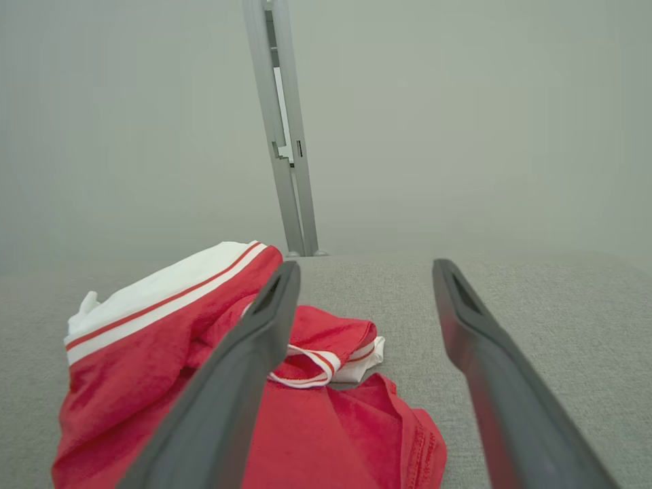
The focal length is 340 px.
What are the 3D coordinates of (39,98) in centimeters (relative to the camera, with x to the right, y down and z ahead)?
(-62.2, -31.7, 75.6)

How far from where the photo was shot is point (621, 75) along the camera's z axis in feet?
1.845

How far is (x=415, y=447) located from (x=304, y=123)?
631 mm

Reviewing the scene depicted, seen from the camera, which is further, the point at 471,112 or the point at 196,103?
the point at 196,103

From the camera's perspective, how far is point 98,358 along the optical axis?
213mm

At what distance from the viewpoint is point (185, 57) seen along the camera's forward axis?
0.677 m

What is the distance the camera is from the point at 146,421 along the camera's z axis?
0.222 meters

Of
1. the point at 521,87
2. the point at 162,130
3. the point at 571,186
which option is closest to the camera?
the point at 521,87

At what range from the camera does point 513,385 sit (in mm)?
64

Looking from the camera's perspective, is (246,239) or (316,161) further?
(246,239)

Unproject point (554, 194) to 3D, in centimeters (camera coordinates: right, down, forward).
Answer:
(48.4, -10.6, 67.0)

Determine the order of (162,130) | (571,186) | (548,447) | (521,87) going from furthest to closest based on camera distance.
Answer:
1. (162,130)
2. (571,186)
3. (521,87)
4. (548,447)

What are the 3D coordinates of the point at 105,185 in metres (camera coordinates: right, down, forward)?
(-0.515, -0.139, 0.822)

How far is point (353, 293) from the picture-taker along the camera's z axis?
388 mm

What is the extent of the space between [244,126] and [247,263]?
0.505 m

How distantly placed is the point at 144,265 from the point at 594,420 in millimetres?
573

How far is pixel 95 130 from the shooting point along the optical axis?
768 millimetres

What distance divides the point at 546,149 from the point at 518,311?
47.6cm

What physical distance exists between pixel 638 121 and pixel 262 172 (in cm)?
76.6

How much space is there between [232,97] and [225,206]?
23.7cm

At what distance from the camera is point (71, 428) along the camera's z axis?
0.196 meters

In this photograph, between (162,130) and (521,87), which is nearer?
(521,87)

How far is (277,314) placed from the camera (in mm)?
88
